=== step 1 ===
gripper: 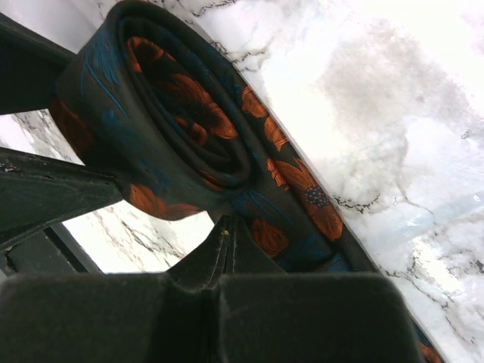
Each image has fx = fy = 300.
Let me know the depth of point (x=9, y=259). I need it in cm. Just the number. 31.1
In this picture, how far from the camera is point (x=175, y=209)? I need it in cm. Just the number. 13.1
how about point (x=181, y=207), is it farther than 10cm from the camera yes
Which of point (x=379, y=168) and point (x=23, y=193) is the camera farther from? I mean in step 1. point (x=379, y=168)
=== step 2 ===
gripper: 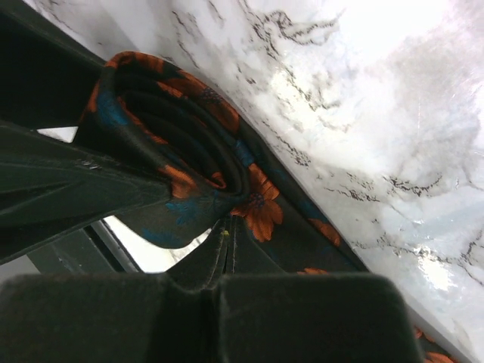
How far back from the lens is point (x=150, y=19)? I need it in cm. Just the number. 15.6
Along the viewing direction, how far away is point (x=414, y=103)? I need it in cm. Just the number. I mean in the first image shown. 10.6
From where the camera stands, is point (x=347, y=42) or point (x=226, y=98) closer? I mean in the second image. point (x=347, y=42)
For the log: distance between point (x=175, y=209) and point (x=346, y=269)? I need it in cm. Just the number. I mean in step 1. 7.9
